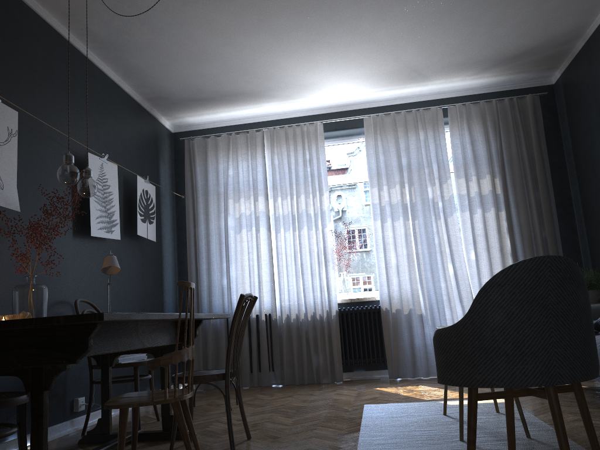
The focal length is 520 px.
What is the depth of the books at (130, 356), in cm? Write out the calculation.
Edges: (118, 357), (147, 355)
True span ≈ 20.1 cm
Apparent span = √((147 - 118)² + (357 - 355)²) = 29 px
Depth = focal length · true span / apparent span = 520 · 20.1 / 29 = 360.4 cm
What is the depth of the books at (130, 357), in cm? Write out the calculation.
Edges: (116, 357), (147, 357)
True span ≈ 21.4 cm
Apparent span = 147 - 116 = 31 px
Depth = focal length · true span / apparent span = 520 · 21.4 / 31 = 359.0 cm
